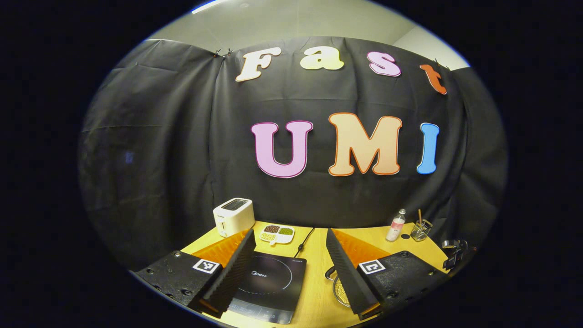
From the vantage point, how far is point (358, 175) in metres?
0.62

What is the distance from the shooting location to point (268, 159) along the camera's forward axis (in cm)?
69.9

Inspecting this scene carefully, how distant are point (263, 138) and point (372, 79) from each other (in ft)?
2.13

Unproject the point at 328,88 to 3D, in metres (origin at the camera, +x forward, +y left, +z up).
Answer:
(0.569, -0.171, 0.416)

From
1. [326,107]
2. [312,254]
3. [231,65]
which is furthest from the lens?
[231,65]

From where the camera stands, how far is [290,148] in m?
0.67

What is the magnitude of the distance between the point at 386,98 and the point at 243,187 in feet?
2.99

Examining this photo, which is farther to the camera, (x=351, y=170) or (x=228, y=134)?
(x=228, y=134)

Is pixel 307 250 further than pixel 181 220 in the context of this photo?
No

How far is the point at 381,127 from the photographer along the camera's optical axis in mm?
544

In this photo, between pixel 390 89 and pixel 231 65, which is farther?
pixel 231 65

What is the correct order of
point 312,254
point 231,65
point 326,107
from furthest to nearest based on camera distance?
point 231,65 > point 326,107 > point 312,254

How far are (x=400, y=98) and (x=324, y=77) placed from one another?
399 mm

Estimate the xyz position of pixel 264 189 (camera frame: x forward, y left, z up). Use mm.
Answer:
(735, 142, -131)

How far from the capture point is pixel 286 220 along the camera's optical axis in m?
0.74

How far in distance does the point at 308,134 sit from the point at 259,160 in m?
0.28

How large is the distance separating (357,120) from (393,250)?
695 mm

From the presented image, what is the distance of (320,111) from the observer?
59.7 cm

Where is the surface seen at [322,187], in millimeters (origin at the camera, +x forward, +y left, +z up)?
(662, -142, -111)

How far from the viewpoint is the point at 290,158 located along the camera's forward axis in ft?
2.21

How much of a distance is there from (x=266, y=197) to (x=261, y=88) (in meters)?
0.65

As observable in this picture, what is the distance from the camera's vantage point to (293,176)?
68.5 cm

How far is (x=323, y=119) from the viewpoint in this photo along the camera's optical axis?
23.67 inches
